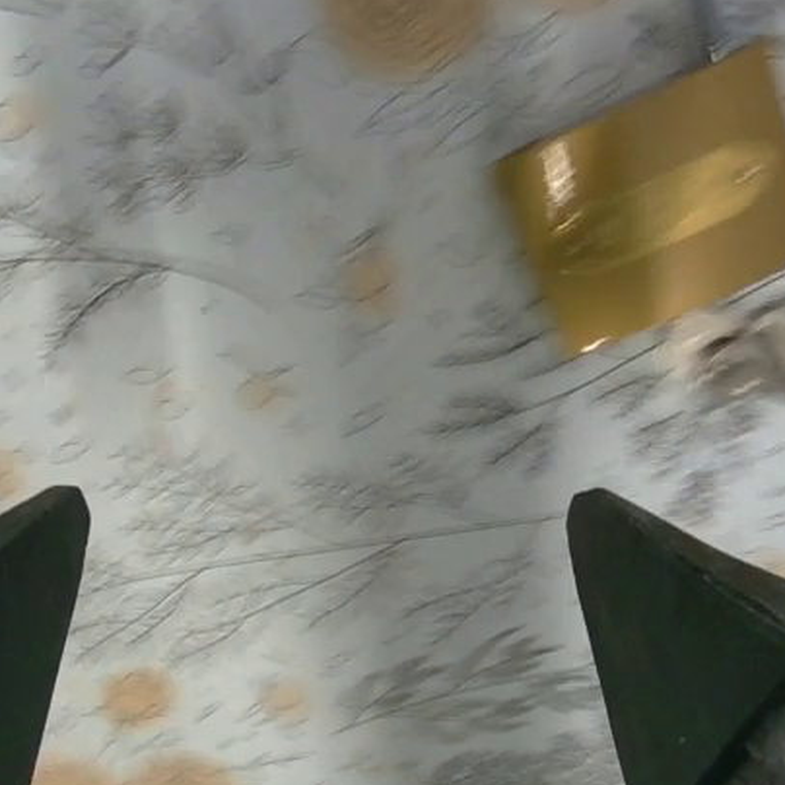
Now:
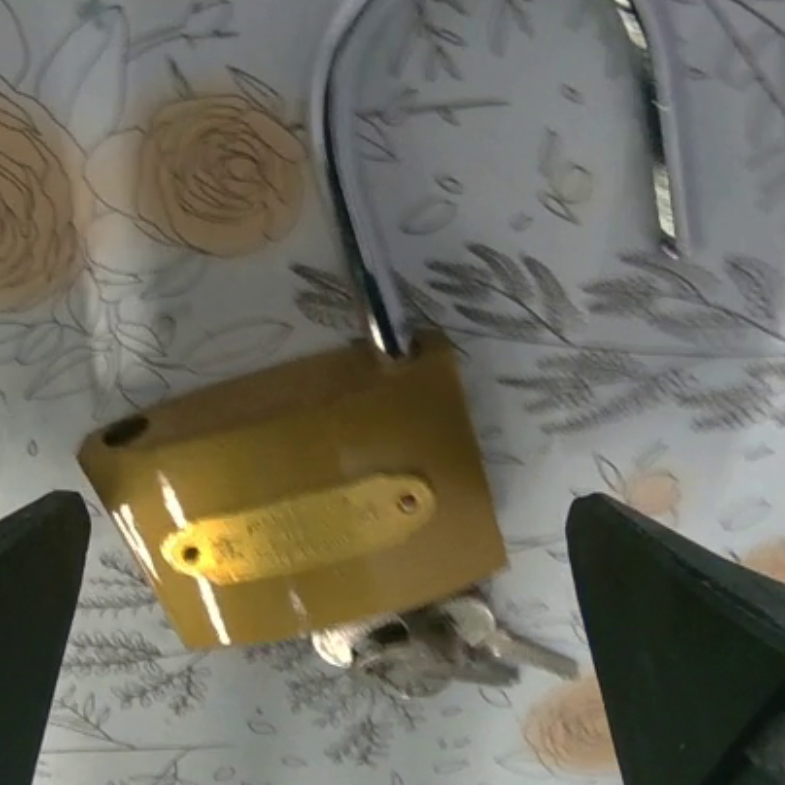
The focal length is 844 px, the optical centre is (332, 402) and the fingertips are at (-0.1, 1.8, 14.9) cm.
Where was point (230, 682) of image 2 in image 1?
[576, 437]
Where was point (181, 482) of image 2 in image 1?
[580, 165]
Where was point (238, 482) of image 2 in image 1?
[622, 162]
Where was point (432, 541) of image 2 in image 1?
[758, 224]
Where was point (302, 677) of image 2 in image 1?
[638, 423]
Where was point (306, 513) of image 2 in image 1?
[668, 189]
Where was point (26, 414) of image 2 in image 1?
[422, 172]
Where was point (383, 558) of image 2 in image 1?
[721, 240]
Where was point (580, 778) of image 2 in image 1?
out of view
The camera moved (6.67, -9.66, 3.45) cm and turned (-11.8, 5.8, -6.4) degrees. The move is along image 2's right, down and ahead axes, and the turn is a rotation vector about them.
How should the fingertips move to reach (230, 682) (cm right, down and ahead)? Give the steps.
Match in image 1: (576, 437)
Lens distortion: small
Corrected for the turn = (576, 437) rotated by (11.8, -5.8, 6.4) degrees = (492, 285)
Shift in y = 285 - 682 = -397 px
Pixels from centre = 285 - 402 = -117 px
Depth = (focal length × move down - pixels from centre × move ahead) / shift = (844 × (-9.66) - (-117) × 3.45) / (-397) = (-8153.04 - (-403.65)) / (-397) = -7749.39 / (-397) = 19.5 cm
Right of the camera = (x - centre x) × depth / focal length = (230 - 332) × 19.5 / 844 = -2.4 cm
Down from the camera = (y - centre y) × depth / focal length = (682 - 402) × 19.5 / 844 = 6.5 cm
Offset = (right, down, depth) - fingertips = (-2.4, 6.5, 19.5) - (-0.1, 1.8, 14.9) = (-2.3, 4.7, 4.6) cm
If I closed now, would that point be between the fingertips? no
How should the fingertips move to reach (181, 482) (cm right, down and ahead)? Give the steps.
Match in image 1: (580, 165)
Lens distortion: small
Corrected for the turn = (580, 165) rotated by (11.8, -5.8, 6.4) degrees = (541, 0)
Shift in y = 0 - 482 = -482 px
Pixels from centre = 0 - 402 = -402 px
Depth = (focal length × move down - pixels from centre × move ahead) / shift = (844 × (-9.66) - (-402) × 3.45) / (-482) = (-8153.04 - (-1386.9)) / (-482) = -6766.14 / (-482) = 14.0 cm
Right of the camera = (x - centre x) × depth / focal length = (181 - 332) × 14.0 / 844 = -2.5 cm
Down from the camera = (y - centre y) × depth / focal length = (482 - 402) × 14.0 / 844 = 1.3 cm
Offset = (right, down, depth) - fingertips = (-2.5, 1.3, 14.0) - (-0.1, 1.8, 14.9) = (-2.4, -0.5, -0.9) cm
If I closed now, would that point be between the fingertips? maybe
